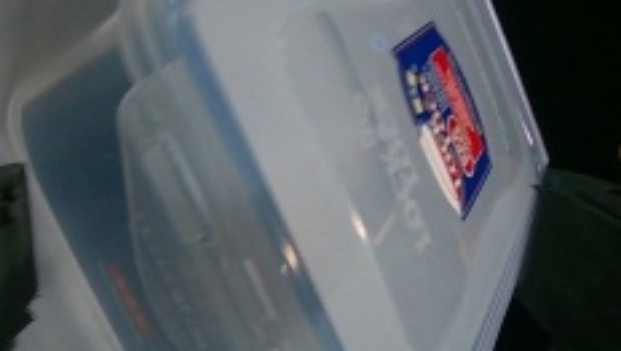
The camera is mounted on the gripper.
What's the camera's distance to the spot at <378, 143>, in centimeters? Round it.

14 centimeters

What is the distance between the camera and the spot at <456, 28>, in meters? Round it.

0.21 meters

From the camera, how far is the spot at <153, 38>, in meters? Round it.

0.09 meters

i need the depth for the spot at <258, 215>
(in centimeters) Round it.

8 centimeters

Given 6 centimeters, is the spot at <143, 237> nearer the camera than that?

No

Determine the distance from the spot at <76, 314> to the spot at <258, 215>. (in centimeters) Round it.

8 centimeters

